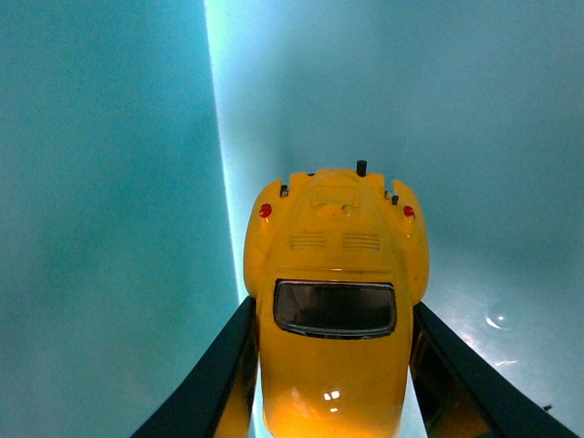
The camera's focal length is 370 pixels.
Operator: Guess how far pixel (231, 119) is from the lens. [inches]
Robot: 6.2 inches
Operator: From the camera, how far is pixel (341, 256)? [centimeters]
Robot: 7.6 centimeters
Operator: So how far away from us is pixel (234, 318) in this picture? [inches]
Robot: 3.3 inches
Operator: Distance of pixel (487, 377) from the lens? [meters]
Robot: 0.069 meters
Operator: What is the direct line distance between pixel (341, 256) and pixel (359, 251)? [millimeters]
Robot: 4 millimeters
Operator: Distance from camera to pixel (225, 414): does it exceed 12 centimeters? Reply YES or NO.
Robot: NO
